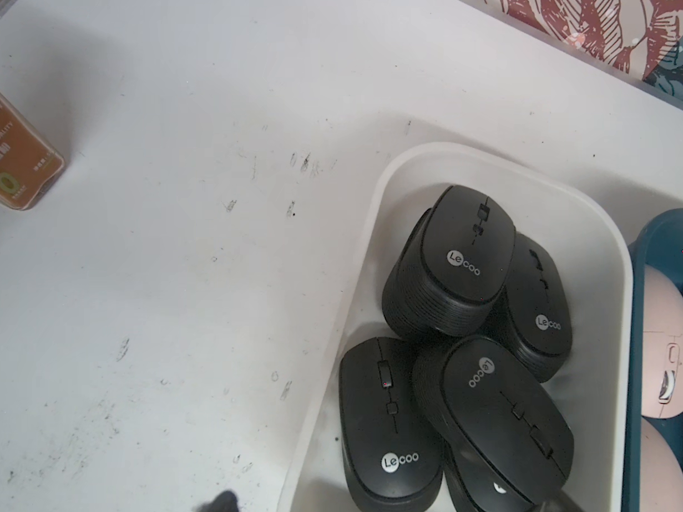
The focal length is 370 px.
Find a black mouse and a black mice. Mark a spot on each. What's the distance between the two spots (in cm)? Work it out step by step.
Black mouse: pixel (448, 272), depth ≈ 20.4 cm
Black mice: pixel (393, 447), depth ≈ 20.6 cm
Difference across the image ≈ 9.5 cm
Depth difference = 20.6 - 20.4 = 0.2 cm
Straight-line distance = sqrt(difference across the image^2 + depth difference^2) = sqrt(9.5^2 + 0.2^2) = 9.5 cm
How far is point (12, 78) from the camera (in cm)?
25.7
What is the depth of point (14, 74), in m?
0.258
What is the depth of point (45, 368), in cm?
21.6
